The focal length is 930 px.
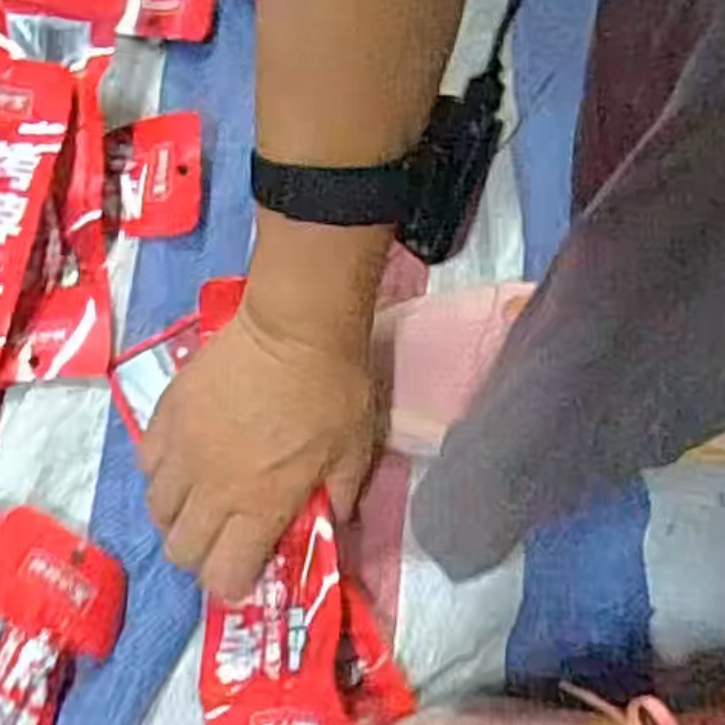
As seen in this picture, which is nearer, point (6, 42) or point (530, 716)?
point (530, 716)

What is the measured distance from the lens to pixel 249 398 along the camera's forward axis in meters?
0.400

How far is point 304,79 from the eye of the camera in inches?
12.85

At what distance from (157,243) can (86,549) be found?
17.9 centimetres

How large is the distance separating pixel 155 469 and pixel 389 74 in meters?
0.211

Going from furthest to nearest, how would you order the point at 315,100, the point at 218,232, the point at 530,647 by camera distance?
the point at 218,232
the point at 530,647
the point at 315,100

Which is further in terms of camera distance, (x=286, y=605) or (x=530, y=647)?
(x=530, y=647)

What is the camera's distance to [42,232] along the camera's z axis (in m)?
0.488

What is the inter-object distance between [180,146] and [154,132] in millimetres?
20

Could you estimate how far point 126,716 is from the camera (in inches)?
17.44

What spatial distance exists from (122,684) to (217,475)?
12.2 cm

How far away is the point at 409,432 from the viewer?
1.652 ft

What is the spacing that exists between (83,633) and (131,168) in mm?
267

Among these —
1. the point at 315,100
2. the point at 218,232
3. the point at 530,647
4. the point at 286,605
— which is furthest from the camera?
the point at 218,232

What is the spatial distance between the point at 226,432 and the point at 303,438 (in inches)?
1.30

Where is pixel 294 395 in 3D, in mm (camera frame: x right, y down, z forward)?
(-31, 13, 401)

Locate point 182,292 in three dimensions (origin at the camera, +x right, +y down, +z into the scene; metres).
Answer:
(-0.106, -0.042, 0.527)

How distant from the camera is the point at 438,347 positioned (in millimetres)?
500

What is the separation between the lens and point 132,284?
52.1cm

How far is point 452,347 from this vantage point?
19.66 inches

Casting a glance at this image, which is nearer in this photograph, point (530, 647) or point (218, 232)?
point (530, 647)

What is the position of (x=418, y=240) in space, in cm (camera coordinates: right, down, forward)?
(2.3, -5.5, 40.7)

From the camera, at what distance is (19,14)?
1.613ft
